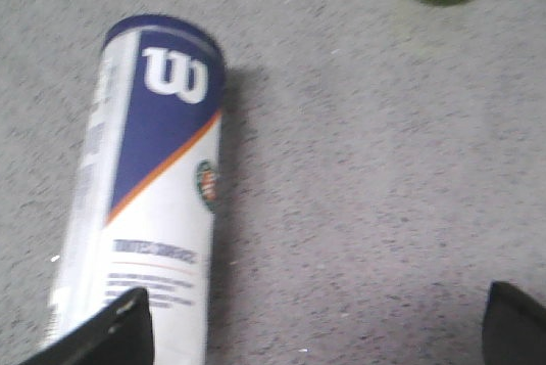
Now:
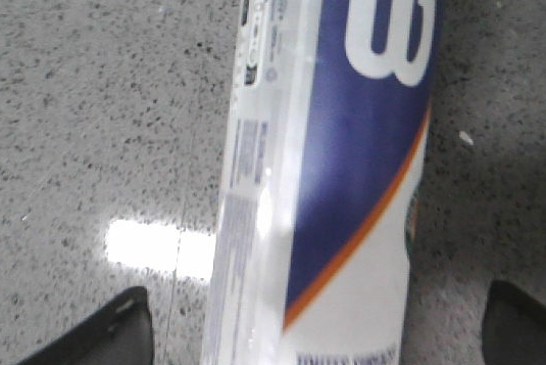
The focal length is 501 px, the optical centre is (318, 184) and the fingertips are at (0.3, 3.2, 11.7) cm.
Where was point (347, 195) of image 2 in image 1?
[149, 150]
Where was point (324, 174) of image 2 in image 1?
[134, 140]
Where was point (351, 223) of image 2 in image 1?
[151, 165]
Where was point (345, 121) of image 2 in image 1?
[146, 114]
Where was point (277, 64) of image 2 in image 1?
[110, 94]
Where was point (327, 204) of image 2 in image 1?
[136, 156]
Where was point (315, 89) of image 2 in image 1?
[130, 100]
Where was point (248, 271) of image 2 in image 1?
[84, 198]
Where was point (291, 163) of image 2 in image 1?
[114, 136]
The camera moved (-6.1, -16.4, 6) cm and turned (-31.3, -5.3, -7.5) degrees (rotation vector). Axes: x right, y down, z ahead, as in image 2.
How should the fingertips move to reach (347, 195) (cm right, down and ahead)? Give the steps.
Match in image 1: (149, 150)
Lens distortion: small
Corrected for the turn = (149, 150) rotated by (31.3, 5.3, 7.5) degrees = (195, -188)
Shift in y = -188 - 195 = -383 px
Pixels from centre = -188 - 184 = -372 px
Depth = (focal length × move down - pixels from centre × move ahead) / shift = (501 × (-16.4) - (-372) × 6) / (-383) = (-8216.4 - (-2232)) / (-383) = -5984.4 / (-383) = 15.6 cm
Right of the camera = (x - centre x) × depth / focal length = (347 - 318) × 15.6 / 501 = 0.9 cm
Down from the camera = (y - centre y) × depth / focal length = (195 - 184) × 15.6 / 501 = 0.3 cm
Offset = (right, down, depth) - fingertips = (0.9, 0.3, 15.6) - (0.3, 3.2, 11.7) = (0.6, -2.9, 3.9) cm
Between the fingers? no
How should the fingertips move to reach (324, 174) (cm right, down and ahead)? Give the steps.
Match in image 1: (134, 140)
Lens distortion: small
Corrected for the turn = (134, 140) rotated by (31.3, 5.3, 7.5) degrees = (177, -205)
Shift in y = -205 - 174 = -379 px
Pixels from centre = -205 - 184 = -389 px
Depth = (focal length × move down - pixels from centre × move ahead) / shift = (501 × (-16.4) - (-389) × 6) / (-379) = (-8216.4 - (-2334)) / (-379) = -5882.4 / (-379) = 15.5 cm
Right of the camera = (x - centre x) × depth / focal length = (324 - 318) × 15.5 / 501 = 0.2 cm
Down from the camera = (y - centre y) × depth / focal length = (174 - 184) × 15.5 / 501 = -0.3 cm
Offset = (right, down, depth) - fingertips = (0.2, -0.3, 15.5) - (0.3, 3.2, 11.7) = (-0.1, -3.5, 3.8) cm
Between the fingers? no
